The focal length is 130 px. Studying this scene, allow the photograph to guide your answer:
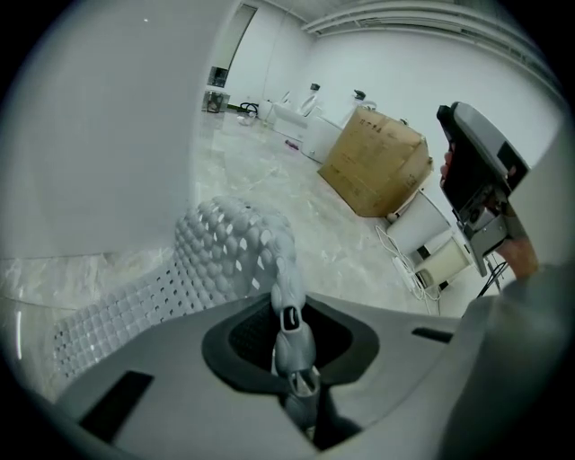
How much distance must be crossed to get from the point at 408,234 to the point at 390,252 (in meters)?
0.233

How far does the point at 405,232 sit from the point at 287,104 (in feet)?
9.383

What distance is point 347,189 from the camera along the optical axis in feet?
2.967

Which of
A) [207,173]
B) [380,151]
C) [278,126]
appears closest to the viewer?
[207,173]

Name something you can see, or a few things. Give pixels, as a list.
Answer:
- grey bath mat (220, 257)

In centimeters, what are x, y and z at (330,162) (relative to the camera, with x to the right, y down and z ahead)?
(34.3, -53.4, 99.4)

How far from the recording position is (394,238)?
2.819 ft

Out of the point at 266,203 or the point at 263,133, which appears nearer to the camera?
the point at 266,203

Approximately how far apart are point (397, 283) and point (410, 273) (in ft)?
0.699

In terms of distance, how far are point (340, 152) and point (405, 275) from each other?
0.939 metres

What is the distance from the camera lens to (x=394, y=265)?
0.663 meters

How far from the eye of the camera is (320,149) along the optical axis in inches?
51.98

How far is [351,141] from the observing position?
0.807 m

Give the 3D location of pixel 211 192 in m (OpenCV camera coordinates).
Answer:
(-0.296, -0.141, 0.481)

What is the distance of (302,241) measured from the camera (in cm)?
49.0

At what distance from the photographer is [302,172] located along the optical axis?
982mm

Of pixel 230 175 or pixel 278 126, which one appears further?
pixel 278 126

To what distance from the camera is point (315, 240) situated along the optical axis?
522mm
